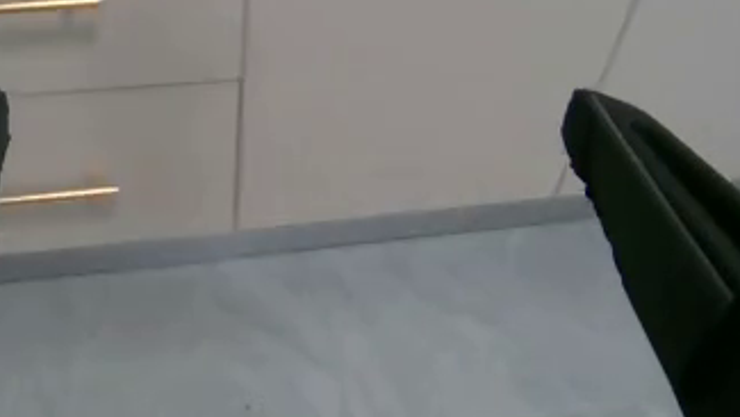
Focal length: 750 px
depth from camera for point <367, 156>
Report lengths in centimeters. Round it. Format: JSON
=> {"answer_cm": 91}
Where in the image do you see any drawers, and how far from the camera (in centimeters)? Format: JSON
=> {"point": [12, 3], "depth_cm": 59}
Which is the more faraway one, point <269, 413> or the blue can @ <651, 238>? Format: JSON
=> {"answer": null}
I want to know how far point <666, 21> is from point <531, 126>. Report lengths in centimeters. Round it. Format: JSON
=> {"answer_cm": 19}
